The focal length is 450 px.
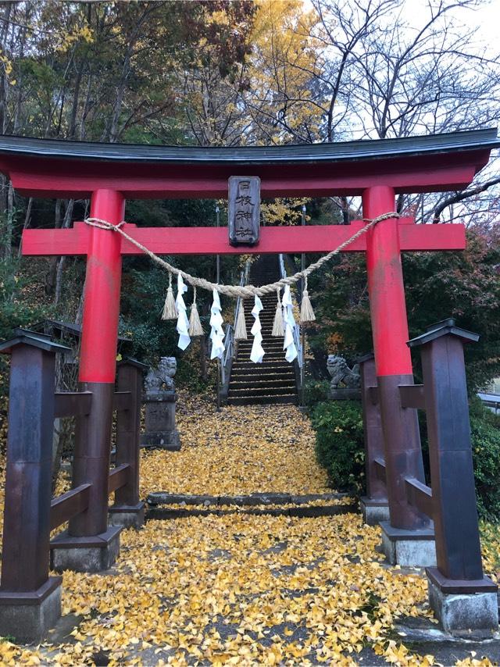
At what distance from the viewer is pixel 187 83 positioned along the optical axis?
13320 mm

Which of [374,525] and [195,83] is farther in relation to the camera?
[195,83]

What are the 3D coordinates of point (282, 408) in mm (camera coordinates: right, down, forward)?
(828, 1925, 11375)

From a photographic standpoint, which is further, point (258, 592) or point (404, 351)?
point (404, 351)

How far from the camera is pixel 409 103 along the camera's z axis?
972 cm

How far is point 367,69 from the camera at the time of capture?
988 cm

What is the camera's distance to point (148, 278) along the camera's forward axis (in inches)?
472

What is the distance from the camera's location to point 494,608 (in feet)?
10.0

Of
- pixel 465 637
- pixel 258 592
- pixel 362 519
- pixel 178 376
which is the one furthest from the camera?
pixel 178 376

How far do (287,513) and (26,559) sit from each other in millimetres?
3446

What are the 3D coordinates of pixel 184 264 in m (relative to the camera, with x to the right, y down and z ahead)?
(-1.91, -2.03, 13.07)

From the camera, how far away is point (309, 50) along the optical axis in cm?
1146

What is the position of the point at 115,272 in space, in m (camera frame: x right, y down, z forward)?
(-1.47, -0.67, 4.86)

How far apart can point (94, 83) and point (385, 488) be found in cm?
1059

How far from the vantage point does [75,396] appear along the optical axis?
4.17 m

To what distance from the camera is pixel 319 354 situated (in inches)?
577

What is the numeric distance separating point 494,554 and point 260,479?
10.8 feet

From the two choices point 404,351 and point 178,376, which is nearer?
point 404,351

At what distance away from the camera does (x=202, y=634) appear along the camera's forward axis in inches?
119

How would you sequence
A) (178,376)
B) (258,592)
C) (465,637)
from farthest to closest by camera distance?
(178,376) > (258,592) > (465,637)

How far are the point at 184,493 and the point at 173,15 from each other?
32.3 feet

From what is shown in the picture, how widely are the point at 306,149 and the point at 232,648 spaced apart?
15.4 ft

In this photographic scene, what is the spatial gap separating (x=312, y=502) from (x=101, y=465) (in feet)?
9.24
